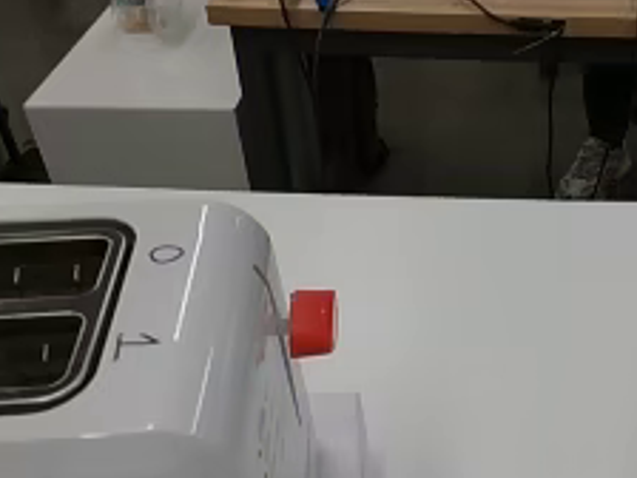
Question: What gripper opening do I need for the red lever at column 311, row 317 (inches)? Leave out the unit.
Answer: 0.8

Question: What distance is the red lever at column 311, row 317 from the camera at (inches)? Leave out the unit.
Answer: 14.7

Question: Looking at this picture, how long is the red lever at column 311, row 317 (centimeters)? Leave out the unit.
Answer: 2.8

